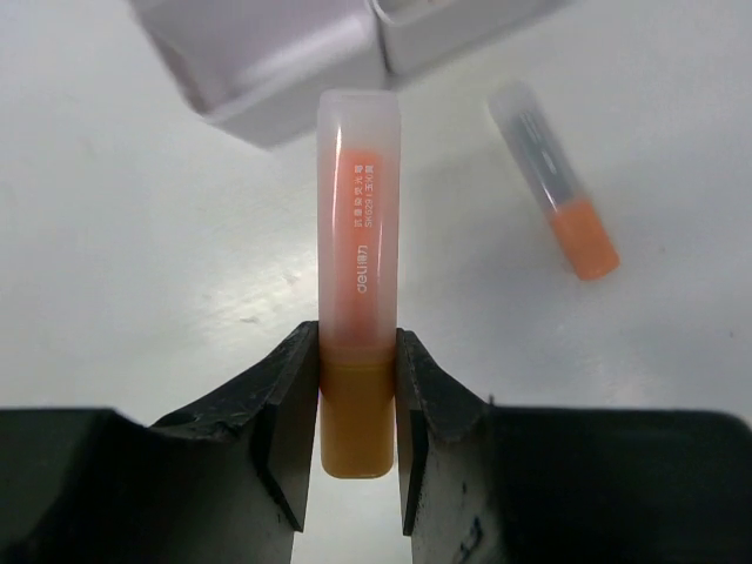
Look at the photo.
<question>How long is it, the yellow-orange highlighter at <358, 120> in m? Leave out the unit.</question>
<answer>0.11</answer>
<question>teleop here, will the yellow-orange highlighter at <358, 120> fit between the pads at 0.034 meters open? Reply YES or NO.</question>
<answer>YES</answer>
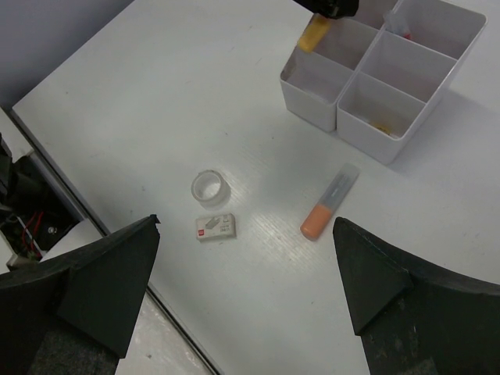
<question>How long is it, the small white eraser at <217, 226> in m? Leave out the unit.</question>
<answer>0.06</answer>
